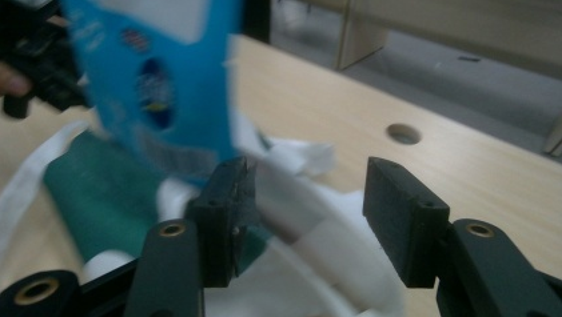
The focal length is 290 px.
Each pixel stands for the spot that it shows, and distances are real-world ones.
Kindly provide the distance between the spot at 421,252 and the spot at 418,303.
Roughly 8.8 inches
Kindly provide the distance between the spot at 534,120 and the spot at 403,216.
Roughly 82.2 inches
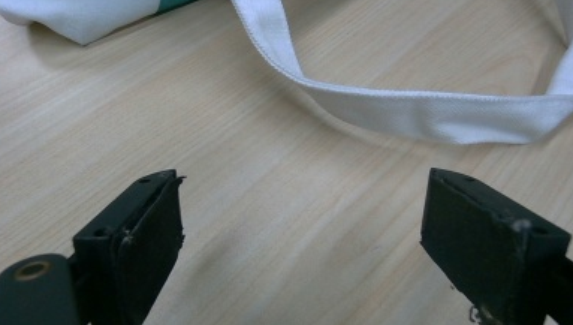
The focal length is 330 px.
Kindly provide the distance between the strap located at 422,114 and the spot at 256,321.
Roughly 4.1 inches
Kindly provide the distance between the spot at 491,9 and the spot at 430,62.
Roughly 2.7 inches
